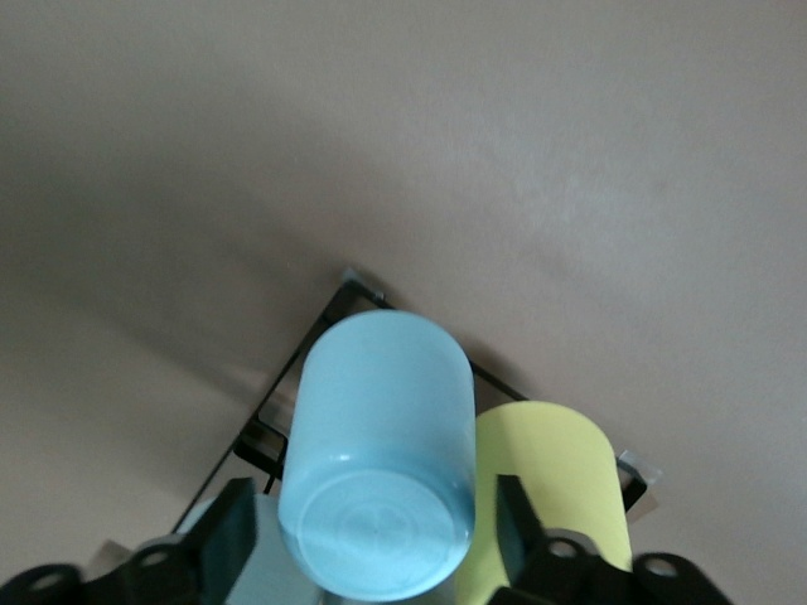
Please report the distance between the fingertips and the light blue cup at [376, 511]. (Unit: cm) Just the number.
1.6
